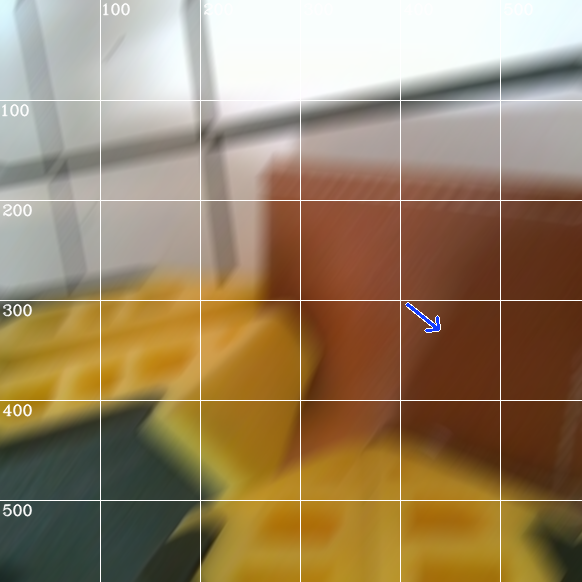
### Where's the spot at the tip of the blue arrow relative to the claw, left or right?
Right

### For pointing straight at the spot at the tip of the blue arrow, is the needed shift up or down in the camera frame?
Up

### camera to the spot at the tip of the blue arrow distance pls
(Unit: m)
0.085 metres

